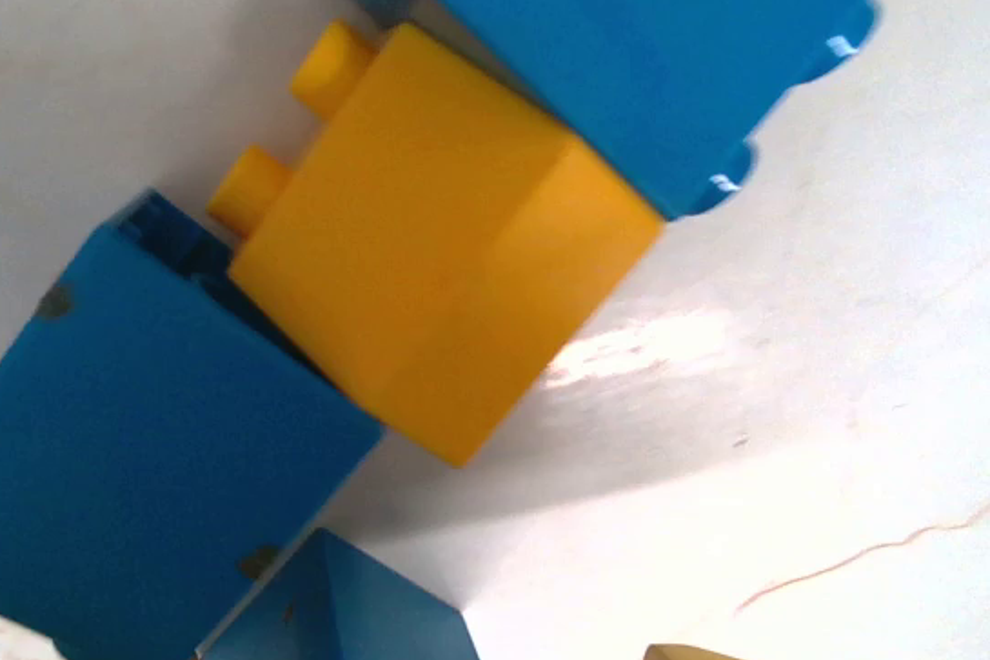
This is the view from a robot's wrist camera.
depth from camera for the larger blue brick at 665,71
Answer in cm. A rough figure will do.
About 6 centimeters
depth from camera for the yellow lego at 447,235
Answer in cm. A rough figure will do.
About 7 centimeters
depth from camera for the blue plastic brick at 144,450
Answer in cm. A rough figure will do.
About 7 centimeters
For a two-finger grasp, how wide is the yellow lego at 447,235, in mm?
About 31 millimeters
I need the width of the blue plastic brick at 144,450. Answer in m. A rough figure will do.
About 0.03 meters
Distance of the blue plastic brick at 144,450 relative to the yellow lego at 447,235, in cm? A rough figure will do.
About 3 centimeters
